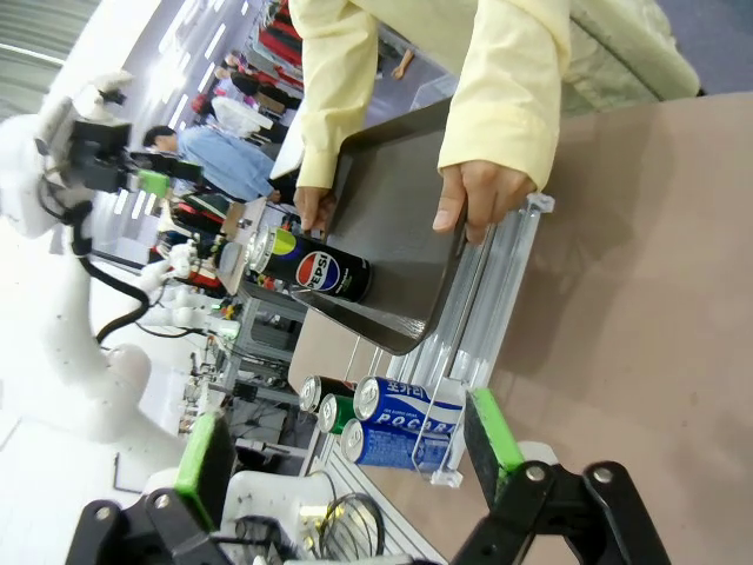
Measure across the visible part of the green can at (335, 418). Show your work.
True span ≈ 5.2 cm
Edges: (333, 434), (340, 395)
Span in the image = √((340 - 333)² + (434 - 395)²) = 40 px
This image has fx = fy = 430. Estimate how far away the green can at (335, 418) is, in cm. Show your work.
Distance = focal length × true span / span in the image = 430 × 5.2 / 40 = 55.9 cm
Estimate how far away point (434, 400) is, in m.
0.493
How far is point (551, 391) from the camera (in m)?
0.433
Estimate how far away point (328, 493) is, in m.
0.753
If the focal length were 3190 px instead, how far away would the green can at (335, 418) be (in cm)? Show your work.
Distance = focal length × true span / span in the image = 3190 × 5.2 / 40 = 414.7 cm
